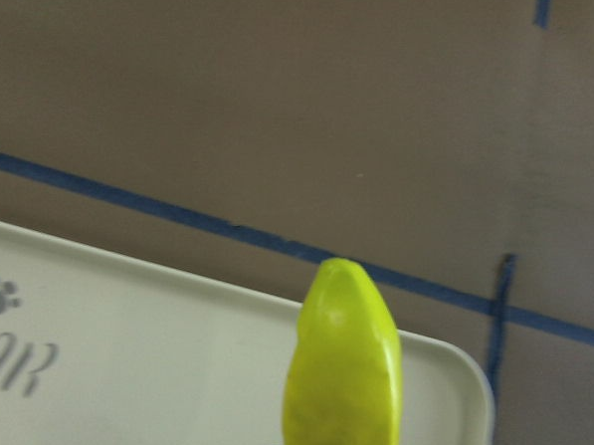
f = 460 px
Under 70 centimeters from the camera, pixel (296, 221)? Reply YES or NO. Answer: YES.
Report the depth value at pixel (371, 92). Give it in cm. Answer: Approximately 29.9 centimeters.
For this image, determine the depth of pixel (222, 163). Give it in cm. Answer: Approximately 27.9 centimeters.
